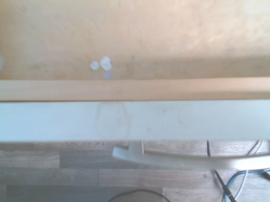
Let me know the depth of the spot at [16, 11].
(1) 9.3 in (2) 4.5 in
1
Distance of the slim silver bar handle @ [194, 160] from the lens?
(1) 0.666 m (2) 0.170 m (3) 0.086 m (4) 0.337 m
2
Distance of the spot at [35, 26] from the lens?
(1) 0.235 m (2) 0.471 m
1
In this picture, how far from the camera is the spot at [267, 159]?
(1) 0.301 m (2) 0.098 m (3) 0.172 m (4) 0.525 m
3
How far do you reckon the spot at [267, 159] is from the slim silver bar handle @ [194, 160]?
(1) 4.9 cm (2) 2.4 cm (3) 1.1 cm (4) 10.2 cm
1
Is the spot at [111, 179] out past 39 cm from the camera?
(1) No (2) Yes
2
